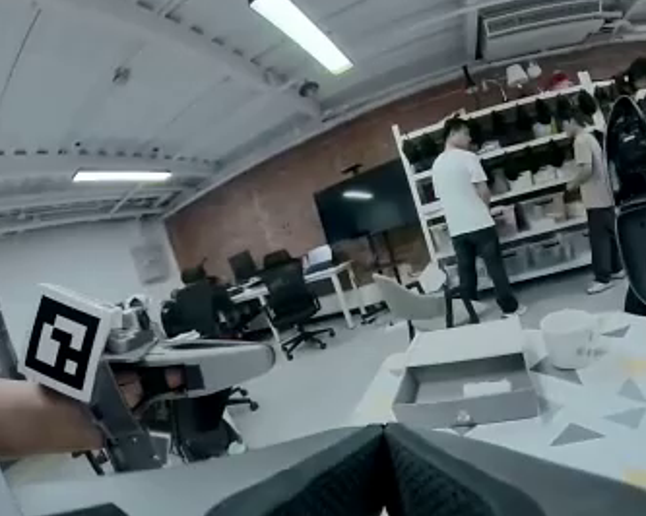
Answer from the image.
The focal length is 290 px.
**Question:** Tell me which of point (160, 208) and point (429, 175) sits nearer to the lens.
**Answer:** point (429, 175)

**Question:** So how far away from us is point (262, 68) in this picture? A rough figure will do. Say it as you would aloud.
**Answer:** two hundred seventy-five centimetres

**Question:** What's the distance from my viewpoint to point (282, 305)? A rough figure will do. Say it as you would aloud.
**Answer:** three hundred fifty-one centimetres

